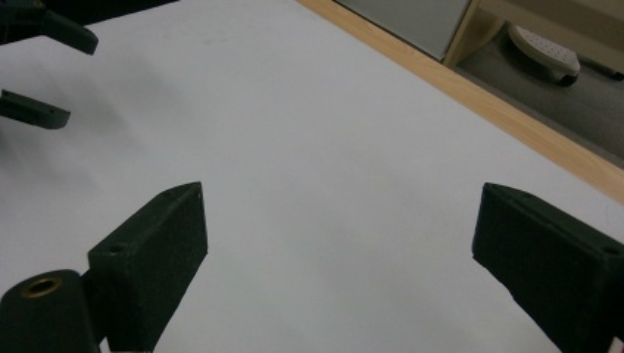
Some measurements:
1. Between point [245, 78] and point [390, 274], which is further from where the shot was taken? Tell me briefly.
Between point [390, 274] and point [245, 78], the object deeper in the scene is point [245, 78].
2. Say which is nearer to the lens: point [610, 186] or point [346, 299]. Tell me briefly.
In the depth comparison of point [610, 186] and point [346, 299], the closer one is point [346, 299].
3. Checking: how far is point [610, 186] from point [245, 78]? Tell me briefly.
A string stretched from point [610, 186] to point [245, 78] would measure 17.5 inches.
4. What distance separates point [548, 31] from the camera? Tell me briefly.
From the lens, point [548, 31] is about 44.7 inches away.
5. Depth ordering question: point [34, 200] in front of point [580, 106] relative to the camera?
yes
